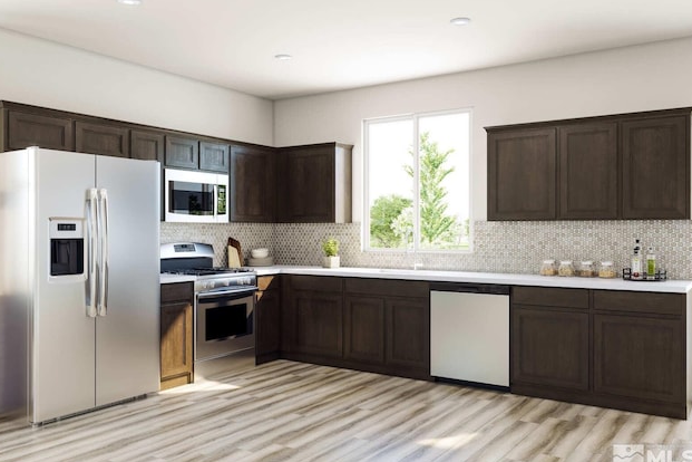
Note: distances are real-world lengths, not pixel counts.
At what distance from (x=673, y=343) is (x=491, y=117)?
247 centimetres

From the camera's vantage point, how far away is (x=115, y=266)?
4.54 meters

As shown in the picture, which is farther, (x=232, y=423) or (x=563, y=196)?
(x=563, y=196)

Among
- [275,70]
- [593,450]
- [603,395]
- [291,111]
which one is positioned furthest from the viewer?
[291,111]

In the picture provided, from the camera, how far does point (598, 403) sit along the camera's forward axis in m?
4.57

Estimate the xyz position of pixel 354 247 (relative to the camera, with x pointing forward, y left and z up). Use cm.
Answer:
(659, -9, -17)

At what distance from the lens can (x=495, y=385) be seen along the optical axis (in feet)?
16.4

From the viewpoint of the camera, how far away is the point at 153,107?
5.83 meters

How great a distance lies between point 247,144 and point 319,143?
2.57 ft

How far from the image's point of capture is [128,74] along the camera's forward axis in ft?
18.4

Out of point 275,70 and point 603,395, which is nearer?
point 603,395

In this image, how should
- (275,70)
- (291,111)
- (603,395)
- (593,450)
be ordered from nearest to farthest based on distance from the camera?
1. (593,450)
2. (603,395)
3. (275,70)
4. (291,111)

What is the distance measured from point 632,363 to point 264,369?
3.11 m

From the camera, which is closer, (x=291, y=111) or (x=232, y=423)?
(x=232, y=423)

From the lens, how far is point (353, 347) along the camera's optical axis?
228 inches

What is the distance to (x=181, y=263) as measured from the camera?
5.95 metres

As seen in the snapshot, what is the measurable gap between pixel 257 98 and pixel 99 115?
2.08m

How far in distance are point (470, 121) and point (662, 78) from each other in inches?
63.9

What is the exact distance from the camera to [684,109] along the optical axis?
15.1ft

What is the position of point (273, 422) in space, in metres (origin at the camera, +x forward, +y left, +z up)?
(4.22, 0.49, -1.28)

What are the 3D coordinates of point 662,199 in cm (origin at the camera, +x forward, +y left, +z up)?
(471, -237, 24)

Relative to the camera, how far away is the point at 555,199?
5.15 m

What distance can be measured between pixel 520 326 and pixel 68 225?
11.2 ft
